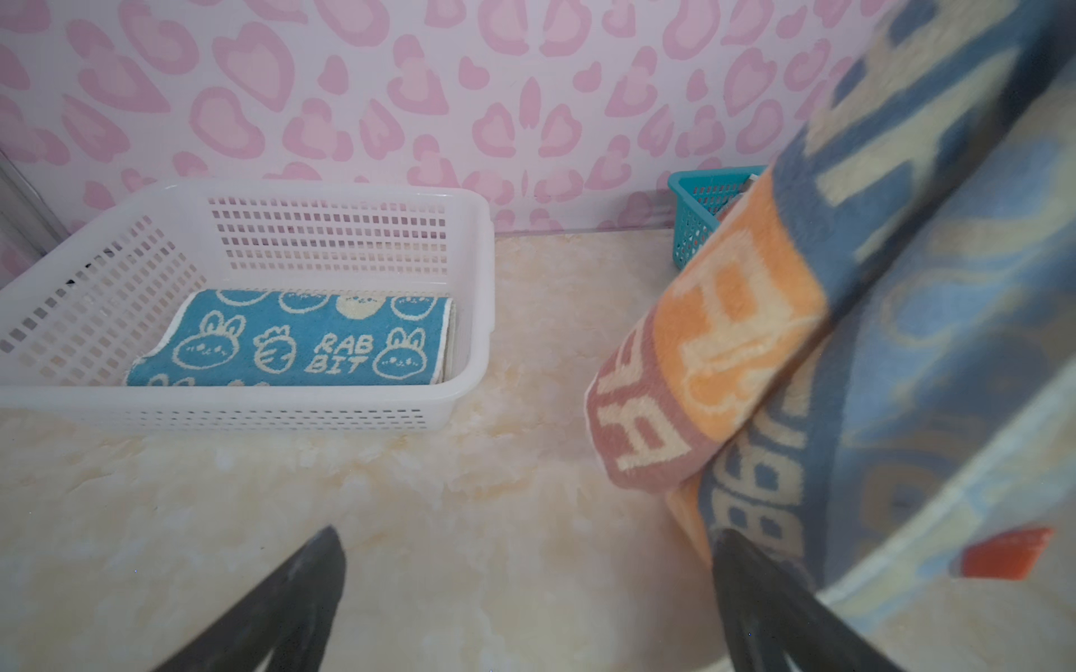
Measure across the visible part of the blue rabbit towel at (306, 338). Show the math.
True size ≈ 26.3 cm
Edges: (162, 338), (449, 338)
Size in pixels = 449 - 162 = 287 px
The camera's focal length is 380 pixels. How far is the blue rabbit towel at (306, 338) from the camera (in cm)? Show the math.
Depth = focal length * true size / size in pixels = 380 * 26.3 / 287 = 34.8 cm
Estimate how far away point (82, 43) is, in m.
0.365
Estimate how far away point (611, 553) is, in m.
0.285
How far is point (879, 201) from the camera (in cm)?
10.4
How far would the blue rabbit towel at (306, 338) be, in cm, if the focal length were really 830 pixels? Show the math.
Depth = focal length * true size / size in pixels = 830 * 26.3 / 287 = 76.1 cm
